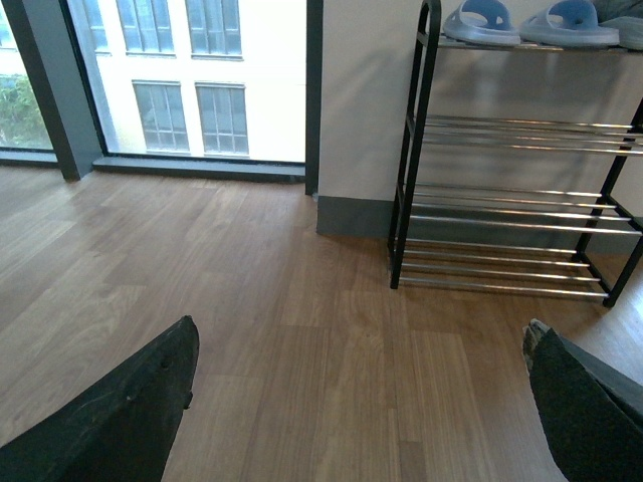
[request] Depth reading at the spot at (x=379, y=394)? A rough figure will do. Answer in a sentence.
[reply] The spot at (x=379, y=394) has a depth from the camera of 0.68m.
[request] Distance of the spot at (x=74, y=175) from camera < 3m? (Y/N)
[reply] Y
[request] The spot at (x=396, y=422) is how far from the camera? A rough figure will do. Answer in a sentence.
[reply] In this image, the depth of the spot at (x=396, y=422) is roughly 0.64m.
